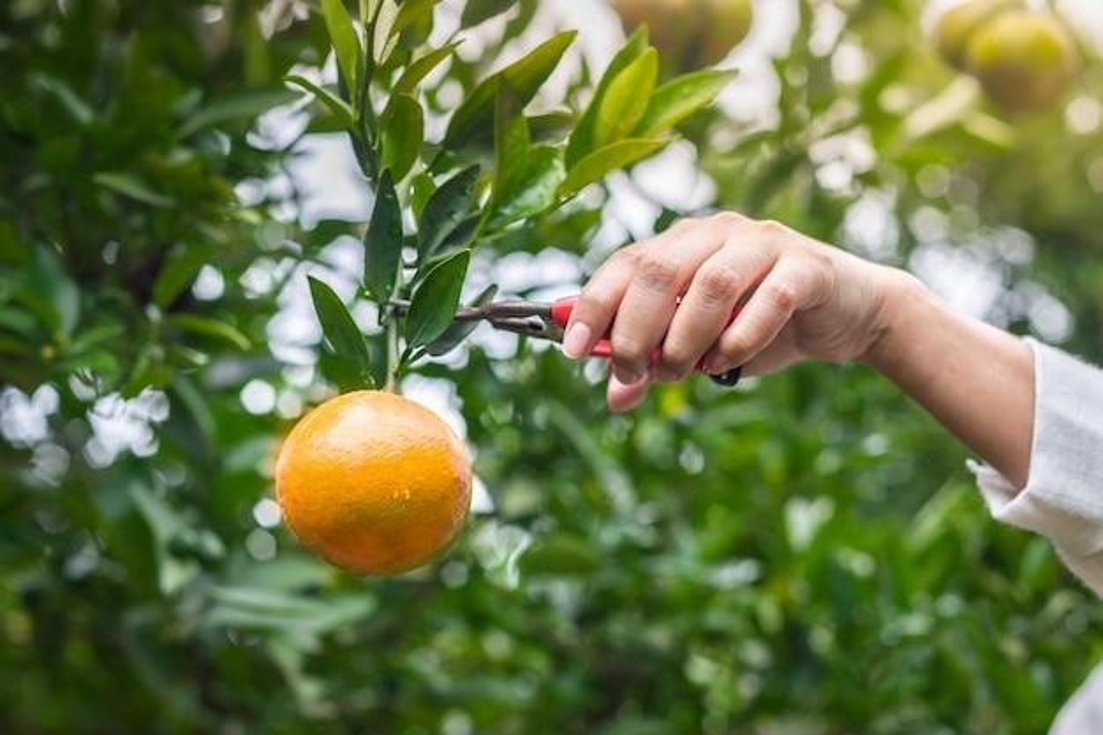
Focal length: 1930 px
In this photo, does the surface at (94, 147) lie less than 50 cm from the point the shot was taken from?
No.
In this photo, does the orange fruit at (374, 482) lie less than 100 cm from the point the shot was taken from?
Yes.
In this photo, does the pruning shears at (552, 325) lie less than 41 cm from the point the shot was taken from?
No.
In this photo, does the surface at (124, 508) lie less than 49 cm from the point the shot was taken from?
No.
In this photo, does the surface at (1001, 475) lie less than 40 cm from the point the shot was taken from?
No.
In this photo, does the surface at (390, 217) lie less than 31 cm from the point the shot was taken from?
No.
